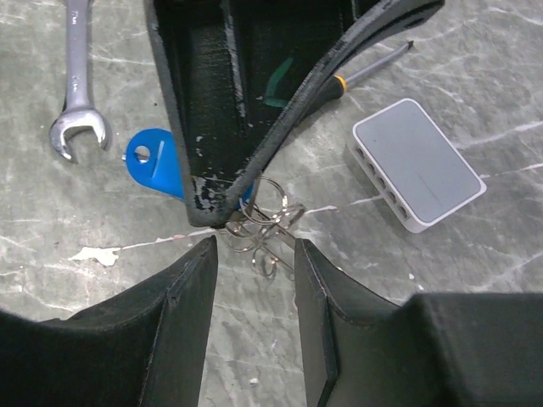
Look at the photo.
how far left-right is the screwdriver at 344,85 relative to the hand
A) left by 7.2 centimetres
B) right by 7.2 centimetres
B) right by 7.2 centimetres
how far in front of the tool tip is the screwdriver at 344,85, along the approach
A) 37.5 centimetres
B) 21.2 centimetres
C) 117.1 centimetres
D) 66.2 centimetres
B) 21.2 centimetres
